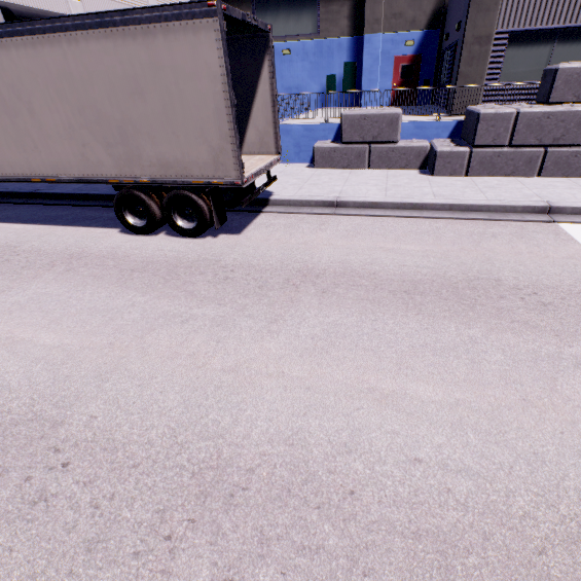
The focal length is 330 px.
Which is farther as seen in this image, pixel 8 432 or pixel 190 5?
pixel 190 5

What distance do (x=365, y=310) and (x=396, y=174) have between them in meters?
7.62

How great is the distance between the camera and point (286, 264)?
6.23m

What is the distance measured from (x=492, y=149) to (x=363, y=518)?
1062cm

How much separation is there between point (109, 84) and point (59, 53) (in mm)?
1015

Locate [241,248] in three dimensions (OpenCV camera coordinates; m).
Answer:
(-1.02, -0.89, 7.00)

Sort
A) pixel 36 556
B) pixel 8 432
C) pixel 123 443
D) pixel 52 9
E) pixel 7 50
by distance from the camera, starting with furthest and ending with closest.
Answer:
1. pixel 52 9
2. pixel 7 50
3. pixel 8 432
4. pixel 123 443
5. pixel 36 556

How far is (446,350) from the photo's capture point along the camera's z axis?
398cm

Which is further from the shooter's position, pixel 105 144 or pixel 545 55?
pixel 545 55

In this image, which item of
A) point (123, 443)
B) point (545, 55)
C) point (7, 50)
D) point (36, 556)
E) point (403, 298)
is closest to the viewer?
point (36, 556)

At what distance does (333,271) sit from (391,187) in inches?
193

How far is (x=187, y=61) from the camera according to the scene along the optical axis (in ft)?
18.7

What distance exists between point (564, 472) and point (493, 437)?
543 millimetres

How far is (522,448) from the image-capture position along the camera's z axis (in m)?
2.86

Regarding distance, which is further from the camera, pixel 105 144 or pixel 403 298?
pixel 105 144

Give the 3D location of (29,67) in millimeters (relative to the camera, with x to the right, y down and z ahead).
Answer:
(-4959, -4263, 6508)

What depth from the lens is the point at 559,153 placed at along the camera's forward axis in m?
9.04

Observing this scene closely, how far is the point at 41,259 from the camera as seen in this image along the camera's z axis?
23.4ft

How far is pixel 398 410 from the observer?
330 centimetres

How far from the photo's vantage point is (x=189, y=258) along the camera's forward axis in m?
6.72

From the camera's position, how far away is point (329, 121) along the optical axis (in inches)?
499

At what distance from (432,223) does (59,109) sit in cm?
825

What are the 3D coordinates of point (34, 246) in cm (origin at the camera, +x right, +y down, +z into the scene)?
(-581, -101, 780)
